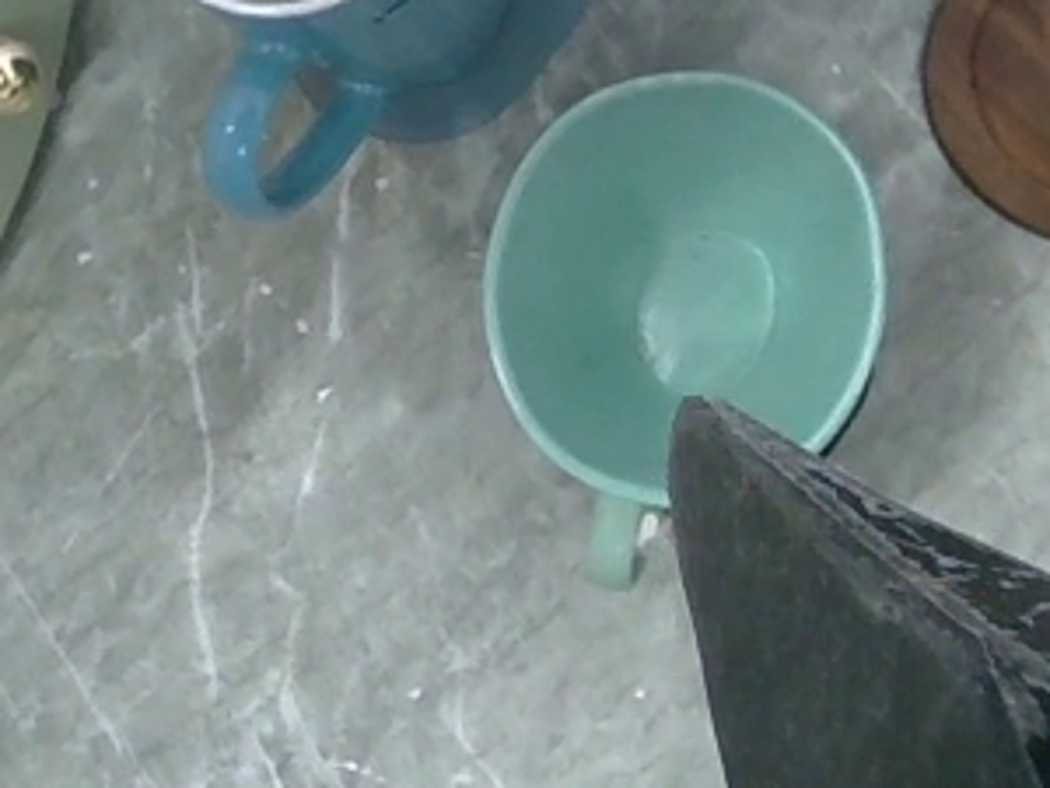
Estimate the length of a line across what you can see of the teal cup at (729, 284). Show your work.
Real size ≈ 8.8 cm
Edges: (506, 388), (878, 216)
Apparent size = √((878 − 506)² + (388 − 216)²) = 410 px
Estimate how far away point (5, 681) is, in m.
0.405
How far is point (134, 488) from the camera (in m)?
0.402
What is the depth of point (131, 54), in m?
0.425
